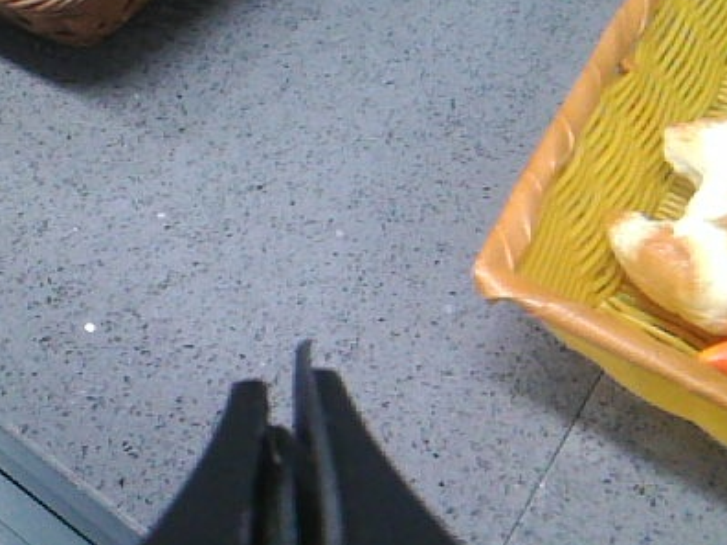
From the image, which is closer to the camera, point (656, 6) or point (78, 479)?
point (78, 479)

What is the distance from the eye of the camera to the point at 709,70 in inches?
17.35

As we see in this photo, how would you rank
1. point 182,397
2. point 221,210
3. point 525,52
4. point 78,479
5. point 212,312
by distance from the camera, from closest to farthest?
point 78,479 → point 182,397 → point 212,312 → point 221,210 → point 525,52

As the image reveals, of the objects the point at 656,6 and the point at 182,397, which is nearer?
the point at 182,397

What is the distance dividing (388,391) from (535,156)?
104 mm

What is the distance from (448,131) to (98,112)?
6.78 inches

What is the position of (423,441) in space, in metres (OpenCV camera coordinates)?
(0.021, 0.061, 0.343)

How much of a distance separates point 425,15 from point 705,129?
170 mm

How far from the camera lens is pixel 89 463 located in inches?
12.99

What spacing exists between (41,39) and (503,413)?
30.6 centimetres

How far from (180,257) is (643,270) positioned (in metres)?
0.18

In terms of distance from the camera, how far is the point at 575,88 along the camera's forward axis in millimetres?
357

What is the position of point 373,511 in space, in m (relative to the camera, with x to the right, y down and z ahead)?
(0.001, 0.021, 0.083)

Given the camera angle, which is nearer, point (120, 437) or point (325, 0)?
point (120, 437)

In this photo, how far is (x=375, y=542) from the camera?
78mm

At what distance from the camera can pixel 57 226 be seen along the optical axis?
1.284ft

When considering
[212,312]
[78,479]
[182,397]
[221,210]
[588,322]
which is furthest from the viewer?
[221,210]

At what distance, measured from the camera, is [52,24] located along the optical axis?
421 millimetres

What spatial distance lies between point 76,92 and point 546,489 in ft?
0.94

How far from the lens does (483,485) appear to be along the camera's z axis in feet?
1.10

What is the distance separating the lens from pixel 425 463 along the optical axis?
338 mm

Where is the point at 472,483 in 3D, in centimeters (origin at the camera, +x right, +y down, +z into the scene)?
(3.8, 7.4, 33.4)

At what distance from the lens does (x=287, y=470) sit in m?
0.10
